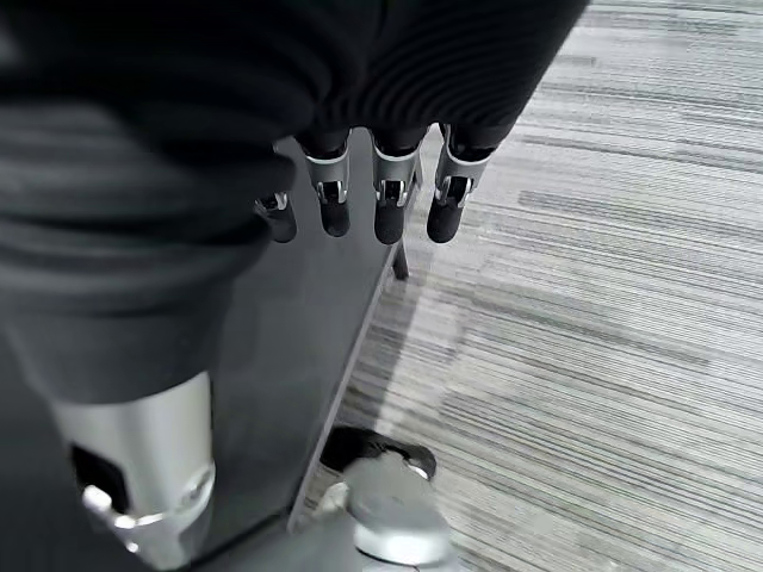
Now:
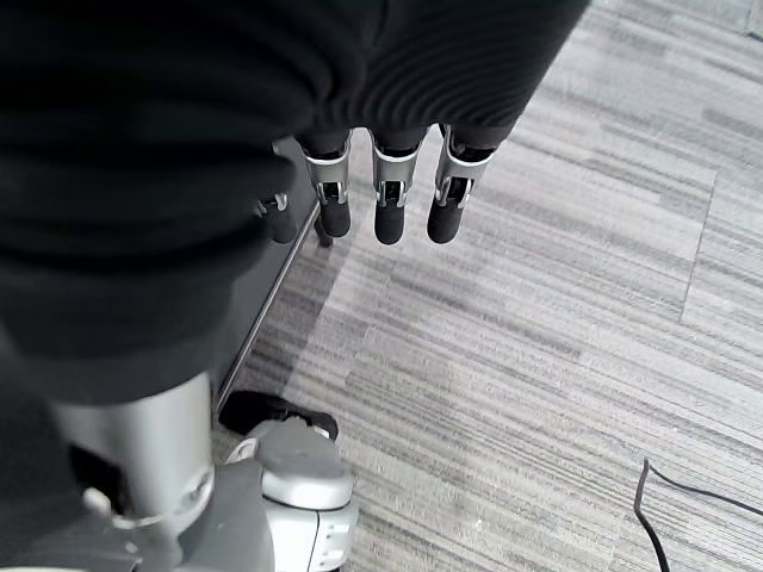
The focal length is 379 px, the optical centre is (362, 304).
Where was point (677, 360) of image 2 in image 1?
out of view
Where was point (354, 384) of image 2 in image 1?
[448, 414]
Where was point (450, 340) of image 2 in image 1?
[547, 360]
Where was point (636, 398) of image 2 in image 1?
out of view
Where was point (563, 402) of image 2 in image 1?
[697, 420]
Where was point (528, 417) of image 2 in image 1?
[656, 440]
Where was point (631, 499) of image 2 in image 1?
out of view
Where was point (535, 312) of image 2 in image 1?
[644, 321]
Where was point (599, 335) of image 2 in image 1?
[727, 339]
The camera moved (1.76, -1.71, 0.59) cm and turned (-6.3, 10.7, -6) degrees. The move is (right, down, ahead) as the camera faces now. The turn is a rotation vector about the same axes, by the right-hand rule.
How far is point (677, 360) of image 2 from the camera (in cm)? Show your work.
Same point in image 1: out of view, so can't triangulate
Depth: about 60.7 cm
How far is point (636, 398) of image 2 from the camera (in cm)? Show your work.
Same point in image 1: out of view, so can't triangulate
Depth: about 59.5 cm
